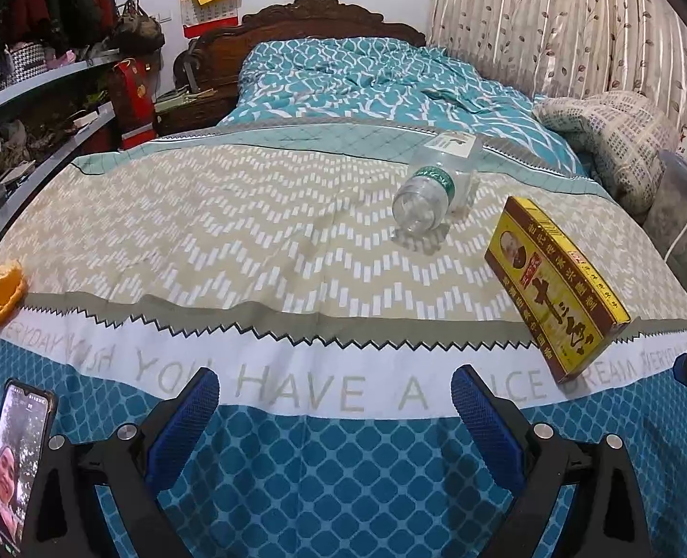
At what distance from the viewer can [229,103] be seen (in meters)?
1.367

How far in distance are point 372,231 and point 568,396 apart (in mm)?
196

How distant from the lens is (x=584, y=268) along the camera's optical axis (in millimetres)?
130

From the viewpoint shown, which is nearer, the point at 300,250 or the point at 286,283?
the point at 286,283

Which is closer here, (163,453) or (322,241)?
(163,453)

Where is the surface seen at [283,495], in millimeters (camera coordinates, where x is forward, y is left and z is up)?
(100, 26, -94)

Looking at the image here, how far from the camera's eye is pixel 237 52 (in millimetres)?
1398

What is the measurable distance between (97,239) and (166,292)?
15.3 centimetres

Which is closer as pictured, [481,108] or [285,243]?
[285,243]

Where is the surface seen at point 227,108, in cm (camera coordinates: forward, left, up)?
(137.6, 65.5, 99.0)

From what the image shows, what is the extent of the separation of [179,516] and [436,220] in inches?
9.87

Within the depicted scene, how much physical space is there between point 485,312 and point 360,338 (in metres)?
0.089

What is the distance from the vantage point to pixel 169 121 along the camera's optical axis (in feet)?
4.315

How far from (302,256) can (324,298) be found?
0.141 feet

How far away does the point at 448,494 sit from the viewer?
10.1 centimetres

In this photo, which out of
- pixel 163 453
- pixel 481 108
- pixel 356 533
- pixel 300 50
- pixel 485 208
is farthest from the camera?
pixel 300 50

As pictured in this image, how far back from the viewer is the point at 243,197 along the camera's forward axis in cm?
26.9

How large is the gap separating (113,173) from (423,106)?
2.653ft

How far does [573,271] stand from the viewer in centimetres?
13.2

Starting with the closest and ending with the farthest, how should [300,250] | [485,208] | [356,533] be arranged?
[356,533]
[300,250]
[485,208]

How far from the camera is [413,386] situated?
0.143m

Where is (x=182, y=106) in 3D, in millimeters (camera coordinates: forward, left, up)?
(1288, 917, 1012)

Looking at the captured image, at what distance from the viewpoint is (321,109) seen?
52.1 cm
